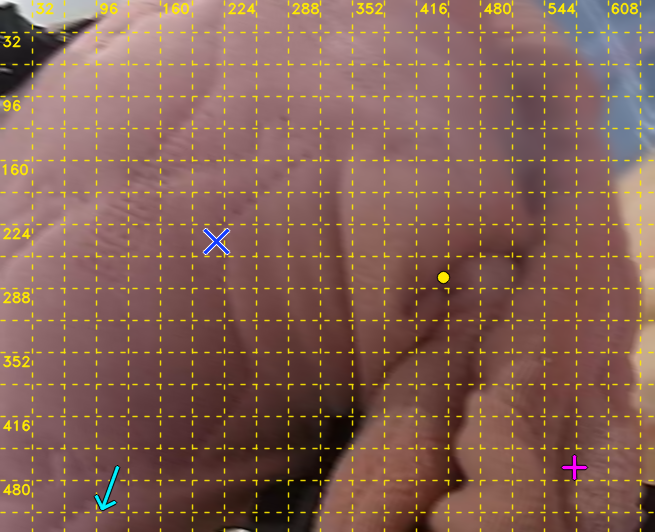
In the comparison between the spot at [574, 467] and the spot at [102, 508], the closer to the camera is the spot at [574, 467].
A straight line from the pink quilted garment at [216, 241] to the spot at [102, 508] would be 5.8 centimeters long.
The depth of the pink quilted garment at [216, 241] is 9.5 centimeters.
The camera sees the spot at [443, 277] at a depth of 8.8 centimeters.
